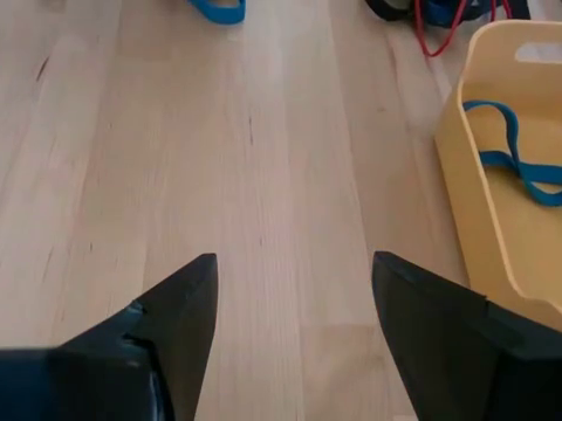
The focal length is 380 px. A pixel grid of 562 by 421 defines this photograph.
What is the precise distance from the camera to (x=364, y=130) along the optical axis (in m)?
0.295

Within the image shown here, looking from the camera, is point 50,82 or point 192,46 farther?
point 192,46

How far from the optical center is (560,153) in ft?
0.990

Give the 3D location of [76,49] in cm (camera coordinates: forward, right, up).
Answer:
(29.7, -16.7, 13.1)

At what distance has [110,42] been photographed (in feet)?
1.000

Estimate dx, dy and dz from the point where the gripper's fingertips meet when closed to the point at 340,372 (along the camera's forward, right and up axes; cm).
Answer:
(10.5, 3.0, -7.2)

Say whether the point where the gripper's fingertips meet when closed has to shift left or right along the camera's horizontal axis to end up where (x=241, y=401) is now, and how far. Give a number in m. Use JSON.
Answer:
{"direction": "left", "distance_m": 0.024}

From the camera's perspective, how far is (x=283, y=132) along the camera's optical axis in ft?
0.935

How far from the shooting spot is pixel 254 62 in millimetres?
313

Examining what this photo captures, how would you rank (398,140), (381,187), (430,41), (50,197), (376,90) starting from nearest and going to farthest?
1. (50,197)
2. (381,187)
3. (398,140)
4. (376,90)
5. (430,41)

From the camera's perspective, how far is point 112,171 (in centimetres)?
25.2

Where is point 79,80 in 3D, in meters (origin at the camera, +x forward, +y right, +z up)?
(0.283, -0.157, 0.101)

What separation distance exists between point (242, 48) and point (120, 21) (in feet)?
0.360

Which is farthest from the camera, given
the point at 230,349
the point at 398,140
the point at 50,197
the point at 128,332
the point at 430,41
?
the point at 430,41

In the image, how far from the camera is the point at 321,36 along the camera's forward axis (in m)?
0.336

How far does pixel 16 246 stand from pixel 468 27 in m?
0.412

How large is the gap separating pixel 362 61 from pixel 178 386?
0.316 metres

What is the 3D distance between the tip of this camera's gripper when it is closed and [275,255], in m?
0.132

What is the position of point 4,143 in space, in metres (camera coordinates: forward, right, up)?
(0.251, -0.194, 0.047)

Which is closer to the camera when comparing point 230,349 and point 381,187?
point 230,349

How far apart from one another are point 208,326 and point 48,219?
7.57 inches

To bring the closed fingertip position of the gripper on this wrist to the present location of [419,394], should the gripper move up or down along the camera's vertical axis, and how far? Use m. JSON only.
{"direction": "down", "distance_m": 0.021}

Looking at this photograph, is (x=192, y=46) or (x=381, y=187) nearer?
(x=381, y=187)

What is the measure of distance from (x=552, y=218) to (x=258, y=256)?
0.207 meters

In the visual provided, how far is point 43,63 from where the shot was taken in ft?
0.941

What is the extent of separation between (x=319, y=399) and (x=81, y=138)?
230 millimetres

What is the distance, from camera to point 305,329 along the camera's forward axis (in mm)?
223
